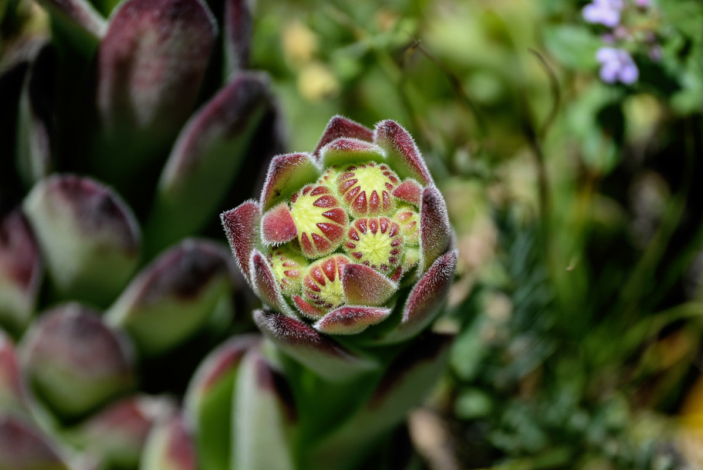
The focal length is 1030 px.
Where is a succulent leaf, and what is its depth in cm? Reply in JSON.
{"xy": [207, 159], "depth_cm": 13.3}
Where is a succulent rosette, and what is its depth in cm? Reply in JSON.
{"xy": [346, 245], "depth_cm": 10.5}
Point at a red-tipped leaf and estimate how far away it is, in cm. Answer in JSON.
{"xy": [311, 347], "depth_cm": 10.9}
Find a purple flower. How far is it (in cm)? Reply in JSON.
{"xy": [616, 65], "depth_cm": 15.3}
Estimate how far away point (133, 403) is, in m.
0.143
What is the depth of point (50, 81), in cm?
13.2
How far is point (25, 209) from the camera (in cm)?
13.5
